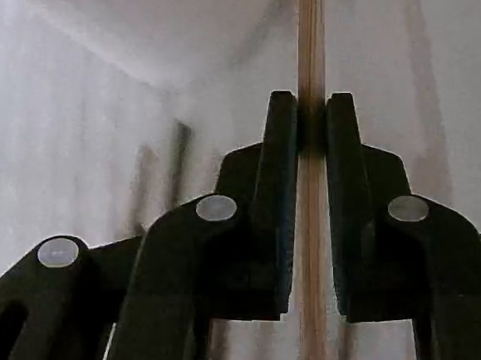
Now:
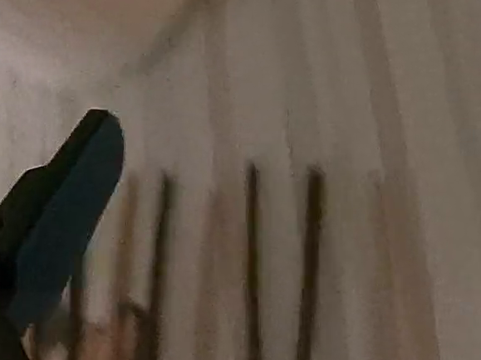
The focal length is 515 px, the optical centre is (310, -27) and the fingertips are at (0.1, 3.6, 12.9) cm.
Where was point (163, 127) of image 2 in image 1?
[248, 115]
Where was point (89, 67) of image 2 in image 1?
[184, 66]
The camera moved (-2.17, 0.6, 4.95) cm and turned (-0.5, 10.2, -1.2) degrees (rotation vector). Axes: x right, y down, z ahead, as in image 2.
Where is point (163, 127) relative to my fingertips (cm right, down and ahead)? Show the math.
In image 1: (248, 115)
Lens distortion: too large to triangulate
Depth by eye ≈ 24.0 cm
Right of the camera ≈ -7.3 cm
Down from the camera ≈ 7.6 cm
From the fingertips = (right, down, depth) − fingertips = (-7.3, 7.6, 24.0) − (0.1, 3.6, 12.9) = (-7.4, 4.0, 11.1) cm
Between the fingers? no
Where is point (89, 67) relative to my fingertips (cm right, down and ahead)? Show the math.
In image 1: (184, 66)
Lens distortion: too large to triangulate
Depth by eye ≈ 23.2 cm
Right of the camera ≈ -10.8 cm
Down from the camera ≈ 4.6 cm
From the fingertips = (right, down, depth) − fingertips = (-10.8, 4.6, 23.2) − (0.1, 3.6, 12.9) = (-10.9, 1.0, 10.3) cm
Between the fingers? no
